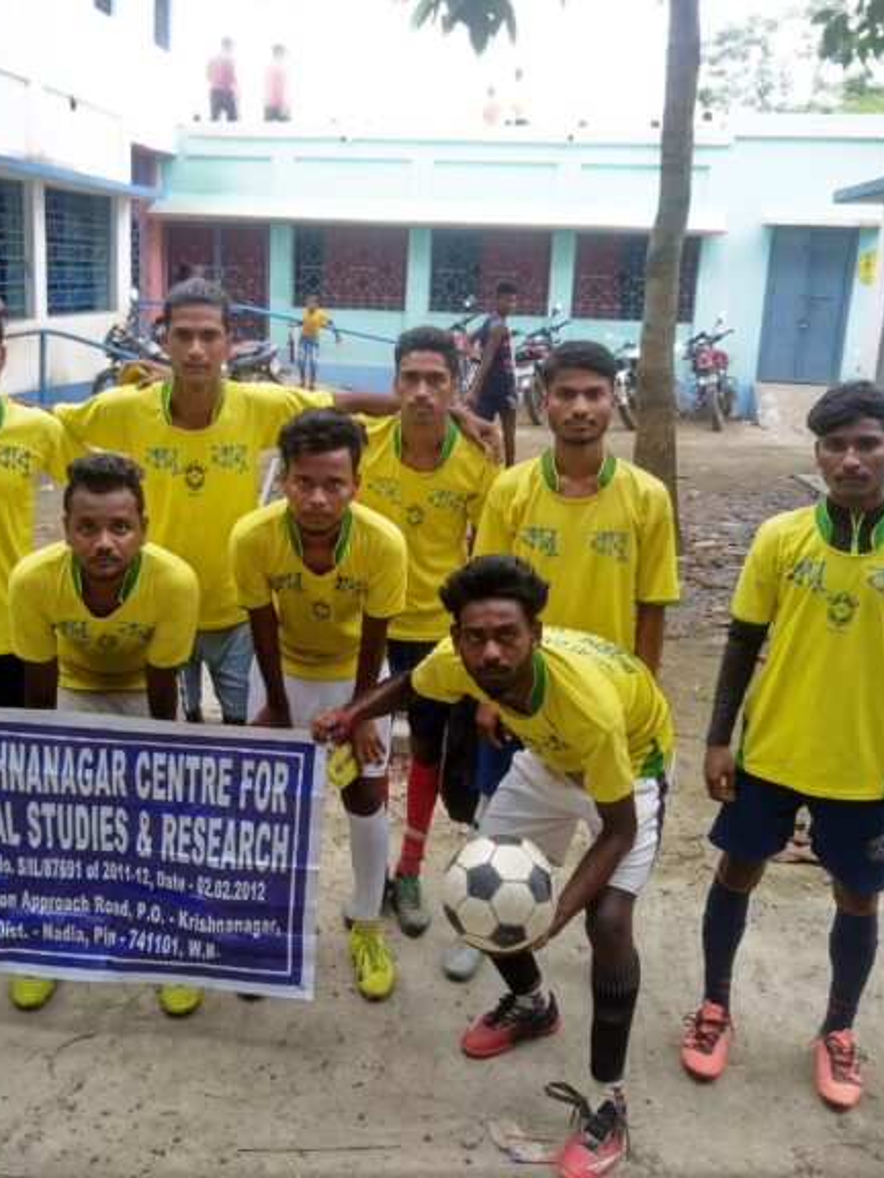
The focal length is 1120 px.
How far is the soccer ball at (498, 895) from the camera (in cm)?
244.1
